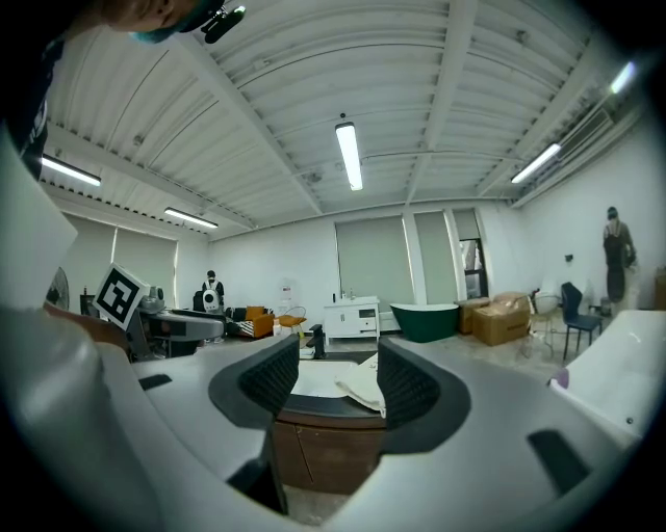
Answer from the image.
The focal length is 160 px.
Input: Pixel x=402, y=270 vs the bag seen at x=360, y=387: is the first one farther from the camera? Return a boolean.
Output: true
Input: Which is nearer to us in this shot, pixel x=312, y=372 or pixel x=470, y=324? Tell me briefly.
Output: Pixel x=312, y=372, by the look of it.
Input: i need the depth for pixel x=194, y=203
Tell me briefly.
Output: 2.17 m, roughly.
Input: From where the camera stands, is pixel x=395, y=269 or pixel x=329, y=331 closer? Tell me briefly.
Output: Pixel x=329, y=331 is nearer the lens.
